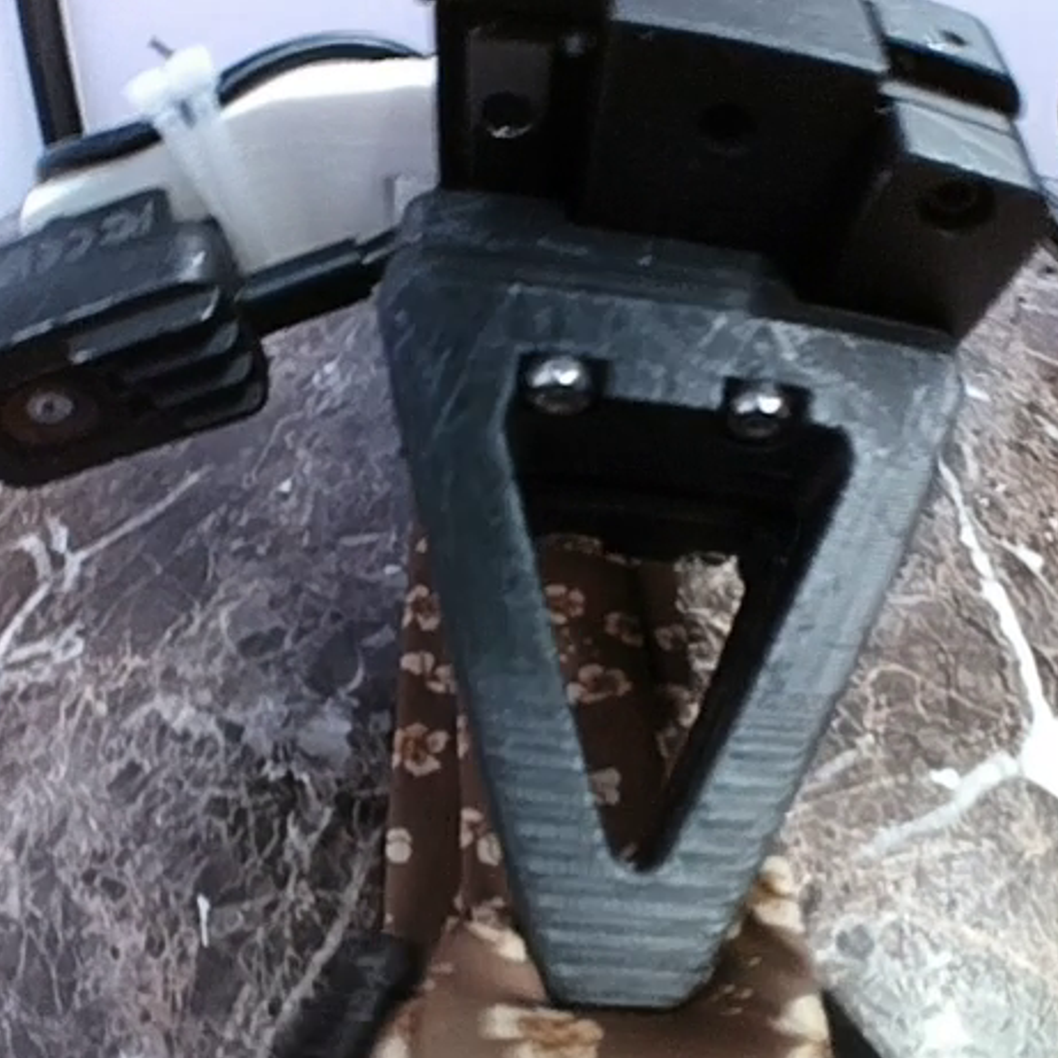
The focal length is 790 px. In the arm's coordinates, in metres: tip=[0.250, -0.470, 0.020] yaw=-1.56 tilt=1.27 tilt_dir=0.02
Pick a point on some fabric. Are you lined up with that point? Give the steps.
Fabric: at (432, 864)
Where the gripper would land if lowered vertically: (577, 965)
Offset right in the picture ≈ -0.022 m
Offset up in the picture ≈ 0.018 m
Picture right, in the arm's axes = (cos(yaw), sin(yaw)) = (cos(-1.56), sin(-1.56)) = (0.011, -1.000)
Picture up, in the arm's axes = (-sin(yaw), cos(yaw)) = (1.000, 0.011)
Move = offset right * picture right + offset up * picture up = -0.022 * (0.011, -1.000) + 0.018 * (1.000, 0.011) = (0.018, 0.022) m
Target = tip + move = (0.250, -0.470) + (0.018, 0.022) = (0.268, -0.448) m
Length of the move = sqrt(0.018^2 + 0.022^2) = 0.028 m
Lined up (within 0.02 m)? 0.028 >= 0.02, so no
